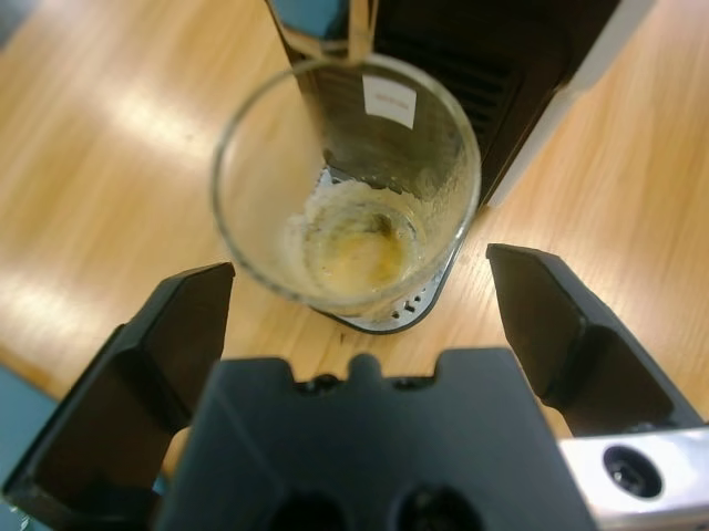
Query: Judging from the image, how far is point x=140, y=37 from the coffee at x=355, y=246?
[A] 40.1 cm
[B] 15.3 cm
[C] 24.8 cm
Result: [C]
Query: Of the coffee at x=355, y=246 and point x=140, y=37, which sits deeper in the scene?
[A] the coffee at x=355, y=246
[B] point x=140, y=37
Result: [B]
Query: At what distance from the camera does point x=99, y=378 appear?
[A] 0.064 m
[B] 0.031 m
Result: [A]
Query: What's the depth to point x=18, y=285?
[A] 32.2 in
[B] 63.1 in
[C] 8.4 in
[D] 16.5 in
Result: [C]
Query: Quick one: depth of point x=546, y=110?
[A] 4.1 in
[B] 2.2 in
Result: [A]
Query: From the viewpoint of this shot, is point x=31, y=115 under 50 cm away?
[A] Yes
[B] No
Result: [A]
